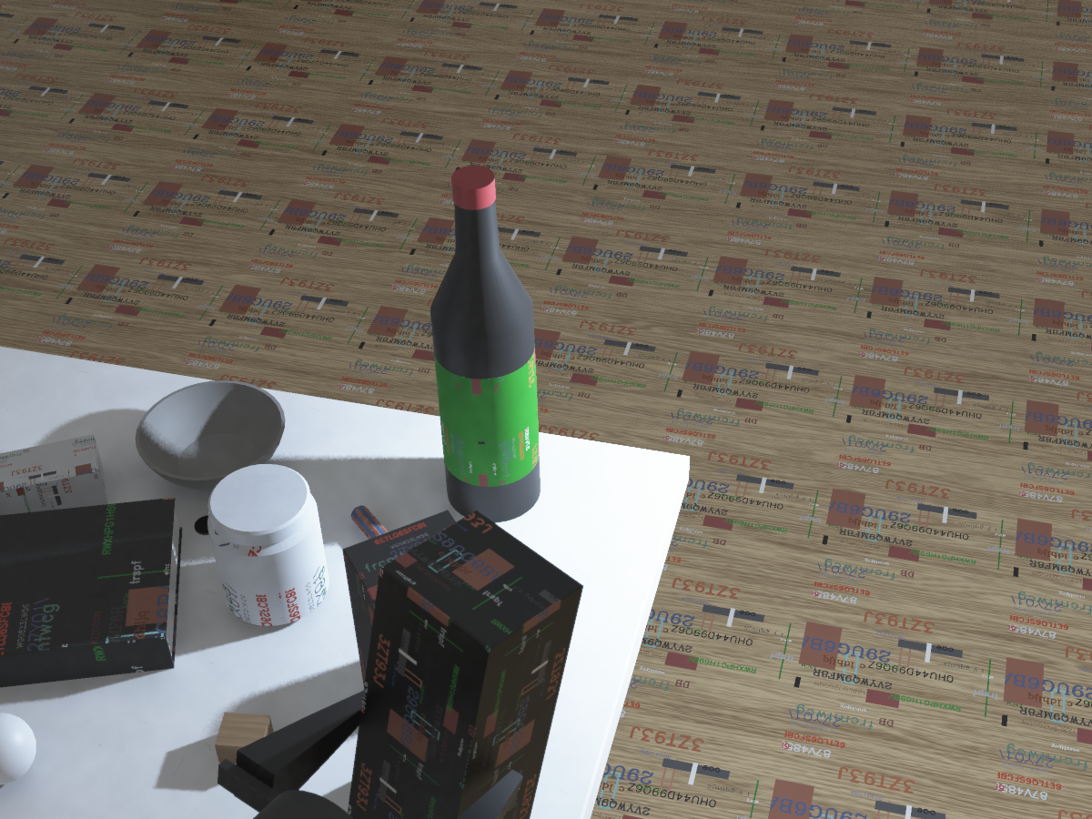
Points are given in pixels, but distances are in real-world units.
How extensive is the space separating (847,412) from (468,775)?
5.688ft

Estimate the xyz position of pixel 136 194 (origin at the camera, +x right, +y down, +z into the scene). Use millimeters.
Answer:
(-713, -374, 2898)

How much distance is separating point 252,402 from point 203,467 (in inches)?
2.72

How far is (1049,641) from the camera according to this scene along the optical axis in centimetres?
209.2

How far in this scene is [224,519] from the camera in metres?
1.191

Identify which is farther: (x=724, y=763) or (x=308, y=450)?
(x=724, y=763)

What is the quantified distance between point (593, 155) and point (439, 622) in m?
2.290

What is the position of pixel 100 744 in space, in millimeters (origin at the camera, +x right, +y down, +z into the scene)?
(-313, 235, 1170)

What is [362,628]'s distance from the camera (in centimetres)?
102.8

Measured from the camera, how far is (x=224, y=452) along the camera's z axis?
4.549ft

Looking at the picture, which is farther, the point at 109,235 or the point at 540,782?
the point at 109,235

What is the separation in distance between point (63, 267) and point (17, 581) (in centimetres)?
159.6

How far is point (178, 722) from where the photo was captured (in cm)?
118.3

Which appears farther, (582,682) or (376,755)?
(582,682)

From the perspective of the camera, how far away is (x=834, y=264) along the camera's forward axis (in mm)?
2691

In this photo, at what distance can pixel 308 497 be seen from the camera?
1.207m

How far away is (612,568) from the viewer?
1.282 meters

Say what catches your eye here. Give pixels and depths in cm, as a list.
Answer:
- bowl (209,432): 140.3 cm
- bottle (485,364): 121.4 cm
